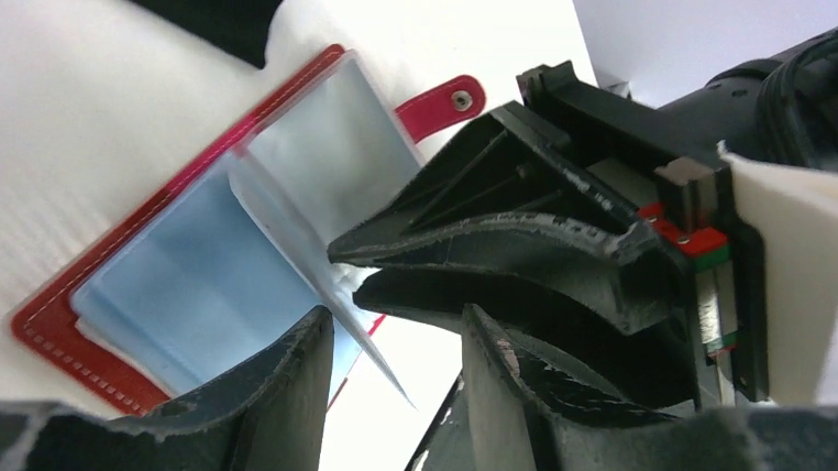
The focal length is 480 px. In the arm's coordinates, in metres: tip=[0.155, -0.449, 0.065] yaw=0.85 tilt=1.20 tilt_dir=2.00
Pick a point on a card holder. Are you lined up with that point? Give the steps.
Card holder: at (186, 291)
Spot straight below the gripper: (396, 316)
Offset right in the picture ≈ -0.047 m
Offset up in the picture ≈ 0.008 m
Picture right, in the arm's axes = (cos(yaw), sin(yaw)) = (cos(0.85), sin(0.85)) = (0.660, 0.751)
Picture up, in the arm's axes = (-sin(yaw), cos(yaw)) = (-0.751, 0.660)
Move = offset right × picture right + offset up × picture up = -0.047 × (0.660, 0.751) + 0.008 × (-0.751, 0.660) = (-0.037, -0.030) m
Goal = tip + move = (0.155, -0.449) + (-0.037, -0.030) = (0.118, -0.479) m
Distance to move = √((-0.037)² + (-0.030)²) = 0.048 m
Lined up (within 0.02 m)? 0.048 ≥ 0.02, so no
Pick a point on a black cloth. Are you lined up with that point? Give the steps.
Black cloth: at (228, 18)
Spot straight below the gripper: (396, 316)
Offset right in the picture ≈ -0.037 m
Offset up in the picture ≈ 0.106 m
Picture right, in the arm's axes = (cos(yaw), sin(yaw)) = (cos(0.85), sin(0.85)) = (0.660, 0.751)
Picture up, in the arm's axes = (-sin(yaw), cos(yaw)) = (-0.751, 0.660)
Move = offset right × picture right + offset up × picture up = -0.037 × (0.660, 0.751) + 0.106 × (-0.751, 0.660) = (-0.104, 0.042) m
Goal = tip + move = (0.155, -0.449) + (-0.104, 0.042) = (0.051, -0.407) m
Distance to move = √((-0.104)² + 0.042²) = 0.112 m
Lined up (within 0.02 m)? 0.112 ≥ 0.02, so no
